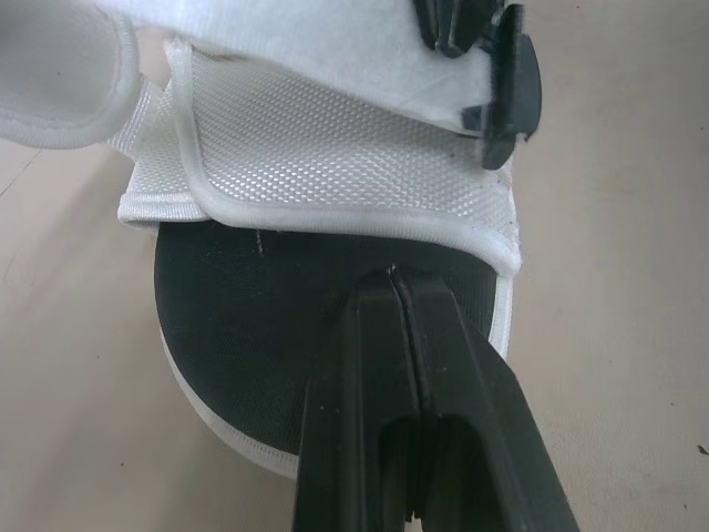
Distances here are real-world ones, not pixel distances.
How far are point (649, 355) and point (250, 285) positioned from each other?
8.9 centimetres

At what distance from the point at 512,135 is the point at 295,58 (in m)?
0.038

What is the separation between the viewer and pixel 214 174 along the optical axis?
10.6cm

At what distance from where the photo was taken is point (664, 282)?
0.099 meters

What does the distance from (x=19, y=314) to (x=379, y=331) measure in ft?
0.434

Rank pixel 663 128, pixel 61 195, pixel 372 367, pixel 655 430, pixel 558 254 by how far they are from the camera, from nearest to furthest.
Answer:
pixel 372 367
pixel 655 430
pixel 558 254
pixel 663 128
pixel 61 195

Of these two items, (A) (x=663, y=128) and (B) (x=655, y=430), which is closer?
(B) (x=655, y=430)

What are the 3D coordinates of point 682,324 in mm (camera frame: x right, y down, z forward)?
(71, 13, 93)

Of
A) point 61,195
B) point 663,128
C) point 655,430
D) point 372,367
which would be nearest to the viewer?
point 372,367

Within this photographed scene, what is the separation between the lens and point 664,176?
11.5 centimetres

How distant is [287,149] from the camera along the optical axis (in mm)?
101

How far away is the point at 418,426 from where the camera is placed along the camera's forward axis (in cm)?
5.7

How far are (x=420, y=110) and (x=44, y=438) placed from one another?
0.118 m

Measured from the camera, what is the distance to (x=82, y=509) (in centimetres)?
9.5

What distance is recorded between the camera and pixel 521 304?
97 mm

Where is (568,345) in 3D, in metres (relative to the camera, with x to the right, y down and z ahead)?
(0.046, 0.017, 0.095)

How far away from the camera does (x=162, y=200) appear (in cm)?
11.9

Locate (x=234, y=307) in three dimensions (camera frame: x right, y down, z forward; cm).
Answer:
(-2.9, 1.0, 10.5)

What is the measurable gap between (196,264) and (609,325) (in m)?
0.101

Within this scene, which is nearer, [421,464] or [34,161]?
[421,464]

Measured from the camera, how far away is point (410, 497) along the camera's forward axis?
0.210 feet

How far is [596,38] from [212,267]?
0.153m
